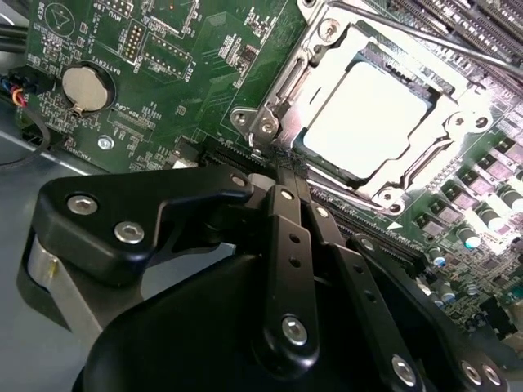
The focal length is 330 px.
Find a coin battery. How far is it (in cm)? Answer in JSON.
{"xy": [83, 87], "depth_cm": 14.2}
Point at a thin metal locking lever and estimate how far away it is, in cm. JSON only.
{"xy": [425, 39], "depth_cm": 12.7}
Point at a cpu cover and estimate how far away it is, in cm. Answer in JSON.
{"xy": [304, 72], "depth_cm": 13.3}
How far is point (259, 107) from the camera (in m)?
0.15
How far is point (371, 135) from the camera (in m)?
0.14
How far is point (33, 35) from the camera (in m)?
0.14
